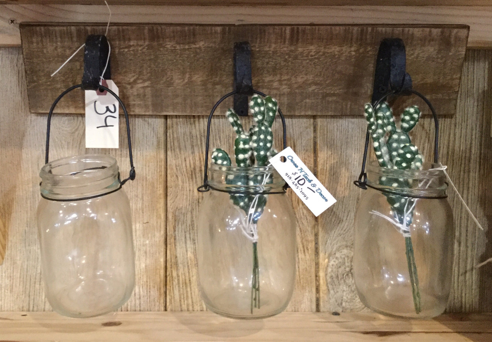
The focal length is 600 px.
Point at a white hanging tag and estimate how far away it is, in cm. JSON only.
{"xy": [101, 118], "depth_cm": 56.7}
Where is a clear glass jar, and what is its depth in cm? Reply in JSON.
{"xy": [85, 236], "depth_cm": 55.4}
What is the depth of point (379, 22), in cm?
57.3
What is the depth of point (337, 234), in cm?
59.7
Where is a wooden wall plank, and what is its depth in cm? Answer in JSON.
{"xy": [276, 66], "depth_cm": 56.1}
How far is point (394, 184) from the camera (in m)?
0.517
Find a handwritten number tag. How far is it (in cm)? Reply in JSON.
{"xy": [302, 181], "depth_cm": 51.5}
